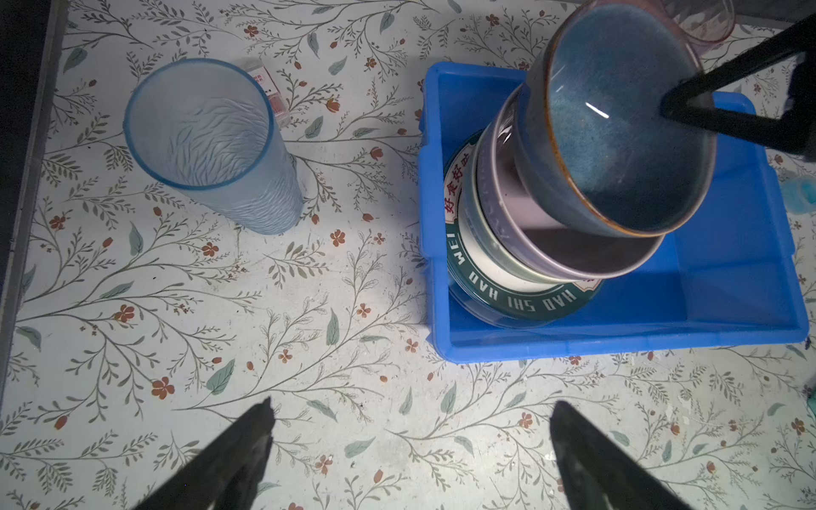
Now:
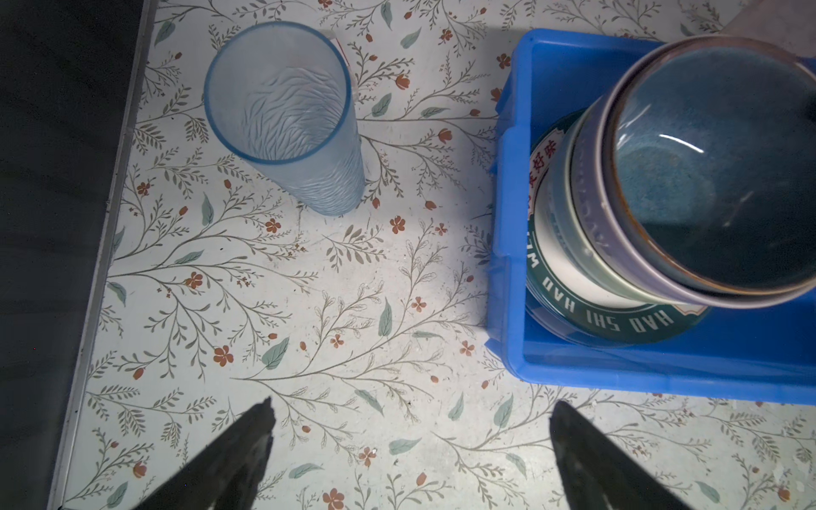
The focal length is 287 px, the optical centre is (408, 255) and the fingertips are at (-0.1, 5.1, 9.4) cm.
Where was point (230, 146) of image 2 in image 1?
[155, 174]
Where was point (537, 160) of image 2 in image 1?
[456, 171]
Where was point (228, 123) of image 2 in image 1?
[152, 152]
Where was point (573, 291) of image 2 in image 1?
[496, 282]
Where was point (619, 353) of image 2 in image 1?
[539, 331]
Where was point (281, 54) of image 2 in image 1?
[204, 86]
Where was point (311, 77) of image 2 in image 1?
[237, 106]
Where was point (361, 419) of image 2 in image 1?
[315, 429]
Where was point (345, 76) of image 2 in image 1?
[267, 106]
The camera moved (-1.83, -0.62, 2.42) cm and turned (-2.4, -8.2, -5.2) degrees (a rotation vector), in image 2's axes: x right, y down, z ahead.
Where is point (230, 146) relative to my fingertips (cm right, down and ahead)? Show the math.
Match in image 1: (155, 174)
Lens distortion: small
With the camera's turn undone = (155, 174) rotated by (2.4, 8.2, 5.2) degrees = (225, 151)
Shift in x = 225 - 230 = -5 px, too small to triangulate
Depth ~ 15.9 cm
Right of the camera ~ -9.9 cm
Down from the camera ~ -5.6 cm
Offset = (right, down, depth) - fingertips = (-9.9, -5.6, 15.9) - (-0.1, 5.1, 9.4) = (-9.8, -10.7, 6.5) cm
Between the fingers? no
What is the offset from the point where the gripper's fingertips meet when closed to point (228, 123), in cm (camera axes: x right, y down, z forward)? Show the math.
Match in image 1: (152, 152)
Lens distortion: small
With the camera's turn undone = (152, 152) rotated by (2.4, 8.2, 5.2) degrees = (224, 131)
Shift in y = 131 - 123 = 8 px, too small to triangulate
Depth ~ 17.6 cm
Right of the camera ~ -11.1 cm
Down from the camera ~ -7.6 cm
Offset = (right, down, depth) - fingertips = (-11.1, -7.6, 17.6) - (-0.1, 5.1, 9.4) = (-11.0, -12.7, 8.2) cm
Between the fingers? no
